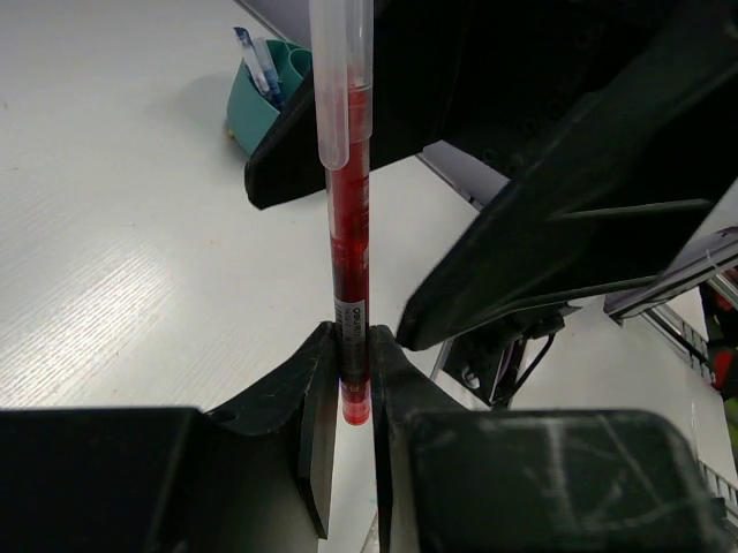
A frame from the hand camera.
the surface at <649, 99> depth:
0.075 m
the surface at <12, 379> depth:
0.324 m
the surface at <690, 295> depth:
1.056 m
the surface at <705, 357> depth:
0.917 m
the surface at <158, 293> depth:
0.411 m
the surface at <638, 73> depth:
0.076 m
